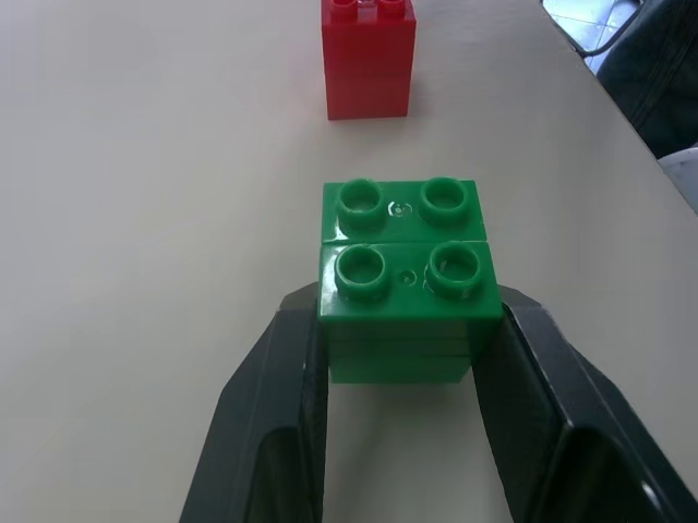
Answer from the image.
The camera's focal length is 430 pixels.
Operator: Could you figure out which of point (242, 384) and point (556, 37) is farther away?
Robot: Point (556, 37)
Operator: How far is point (632, 428) from point (363, 496)? Use centimeters.
Robot: ~5.5 centimeters
Operator: 6 centimeters — is point (324, 360) closer than that to the camera?
Robot: No
